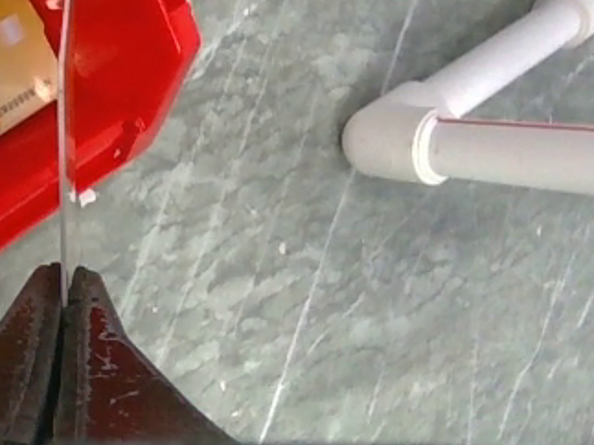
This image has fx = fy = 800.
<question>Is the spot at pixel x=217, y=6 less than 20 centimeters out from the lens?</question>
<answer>no</answer>
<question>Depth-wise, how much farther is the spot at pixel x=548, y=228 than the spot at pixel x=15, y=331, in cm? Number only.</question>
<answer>44.7</answer>
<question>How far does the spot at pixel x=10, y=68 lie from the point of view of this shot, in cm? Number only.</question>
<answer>24.3</answer>
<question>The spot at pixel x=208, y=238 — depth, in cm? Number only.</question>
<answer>34.3</answer>
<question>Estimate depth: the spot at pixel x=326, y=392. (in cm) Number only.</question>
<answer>42.0</answer>
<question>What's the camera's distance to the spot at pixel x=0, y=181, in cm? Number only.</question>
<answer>23.0</answer>
